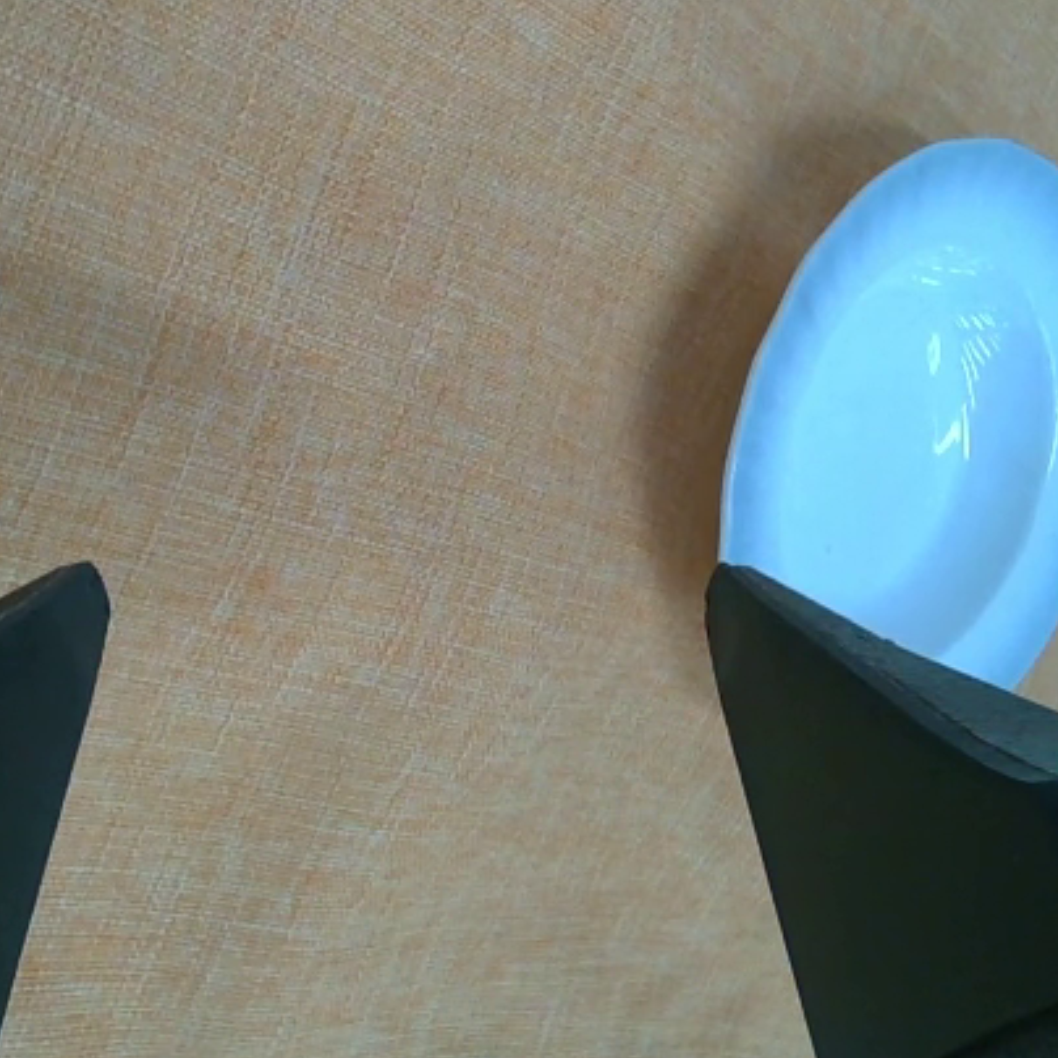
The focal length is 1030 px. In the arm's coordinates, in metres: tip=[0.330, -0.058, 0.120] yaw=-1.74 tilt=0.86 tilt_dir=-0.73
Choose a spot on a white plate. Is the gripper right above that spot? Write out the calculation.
White plate: at (933, 420)
Where the gripper would land: (172, 474)
Offset right in the image ≈ 0.274 m
Offset up in the image ≈ -0.006 m, after correcting for the viewing angle (in raw pixels, the point is above the landing spot)
Image right, in the arm's axes = (cos(yaw), sin(yaw)) = (cos(-1.74), sin(-1.74)) = (-0.168, -0.986)
Image up, in the arm's axes = (-sin(yaw), cos(yaw)) = (0.986, -0.168)
Move = offset right * image right + offset up * image up = 0.274 * (-0.168, -0.986) + (-0.006) * (0.986, -0.168) = (-0.052, -0.269) m
Target = tip + move = (0.330, -0.058) + (-0.052, -0.269) = (0.278, -0.327) m
Distance to move = sqrt((-0.052)^2 + (-0.269)^2) = 0.274 m
Lined up (within 0.02 m)? 0.274 >= 0.02, so no
